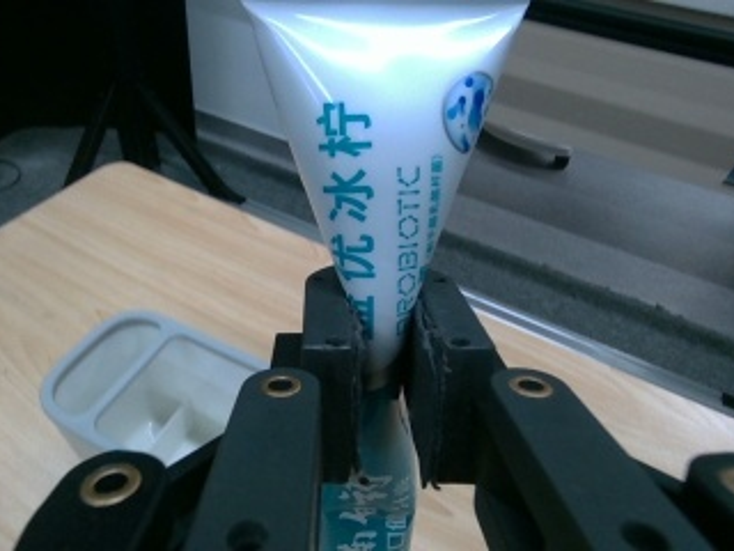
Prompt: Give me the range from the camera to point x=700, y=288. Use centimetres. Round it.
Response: Roughly 144 centimetres

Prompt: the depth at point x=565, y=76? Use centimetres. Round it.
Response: Roughly 119 centimetres

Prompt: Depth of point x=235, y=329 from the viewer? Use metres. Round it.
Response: Roughly 0.42 metres

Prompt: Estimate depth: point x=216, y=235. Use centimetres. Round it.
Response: Roughly 50 centimetres

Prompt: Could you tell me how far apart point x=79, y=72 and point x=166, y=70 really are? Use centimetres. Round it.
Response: Roughly 29 centimetres

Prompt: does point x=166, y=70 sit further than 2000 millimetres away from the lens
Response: No

